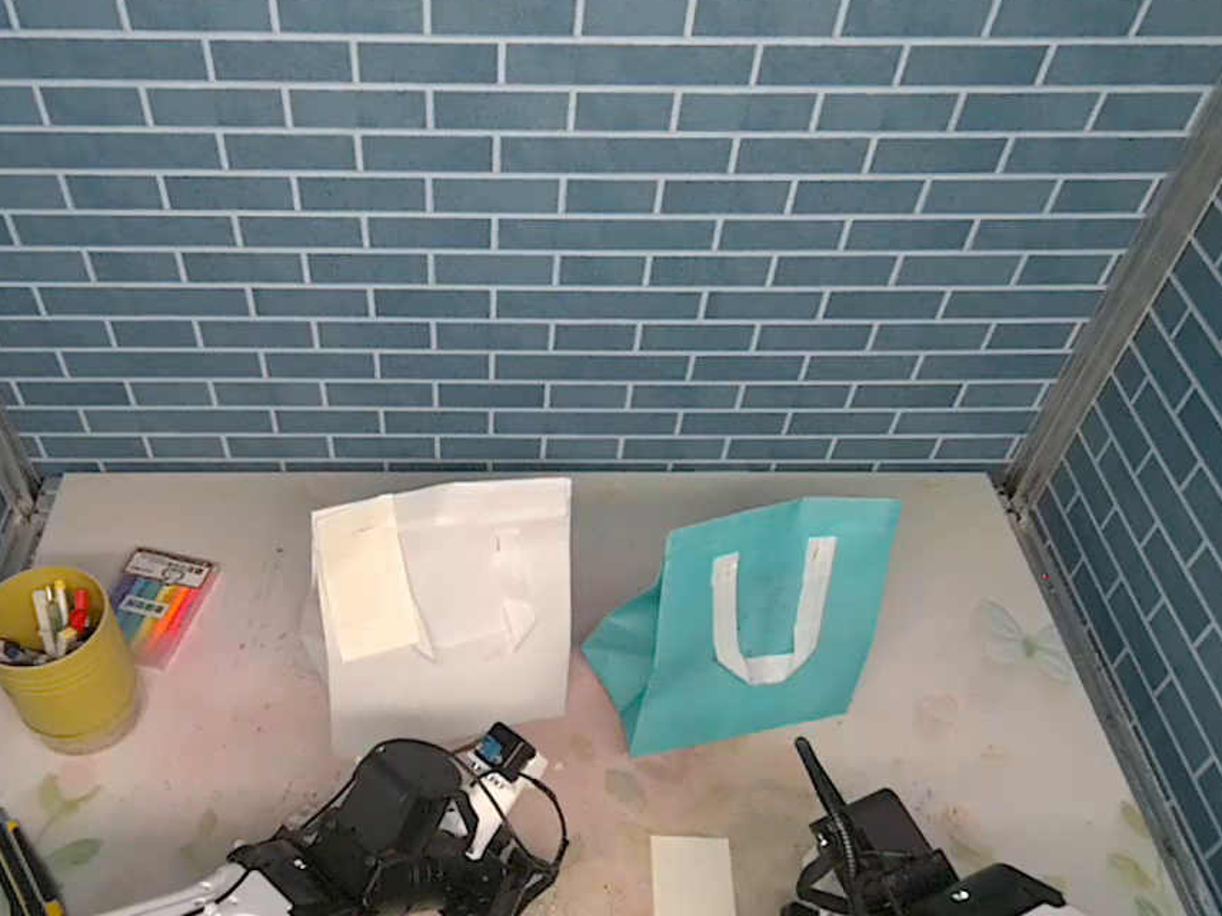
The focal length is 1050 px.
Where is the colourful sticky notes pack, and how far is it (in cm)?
(159, 598), 111.0 cm
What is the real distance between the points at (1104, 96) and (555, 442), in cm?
61.8
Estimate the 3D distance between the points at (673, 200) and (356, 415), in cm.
42.1
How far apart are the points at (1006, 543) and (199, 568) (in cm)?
90.4
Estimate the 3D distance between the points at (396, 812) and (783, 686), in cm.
45.3
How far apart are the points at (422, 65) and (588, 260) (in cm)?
24.7
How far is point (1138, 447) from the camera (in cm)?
106.7
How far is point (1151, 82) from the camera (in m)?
0.915
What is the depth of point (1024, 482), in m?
1.251
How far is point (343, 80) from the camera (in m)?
0.903
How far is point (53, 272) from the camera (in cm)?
105.1
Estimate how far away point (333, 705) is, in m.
0.936
